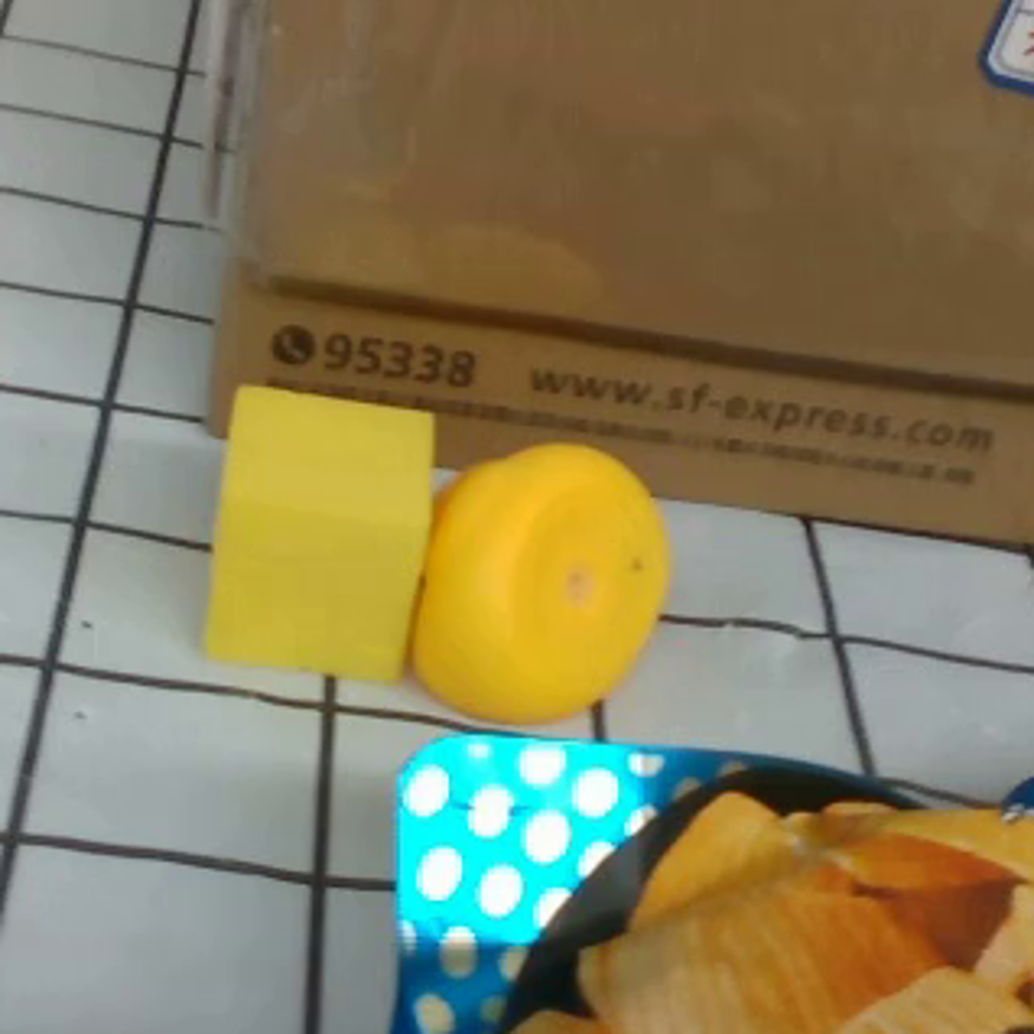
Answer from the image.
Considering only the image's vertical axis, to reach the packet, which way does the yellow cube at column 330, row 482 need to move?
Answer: down
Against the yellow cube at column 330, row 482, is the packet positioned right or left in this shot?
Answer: right
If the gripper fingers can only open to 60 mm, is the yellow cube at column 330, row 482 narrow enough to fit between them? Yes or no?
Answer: yes
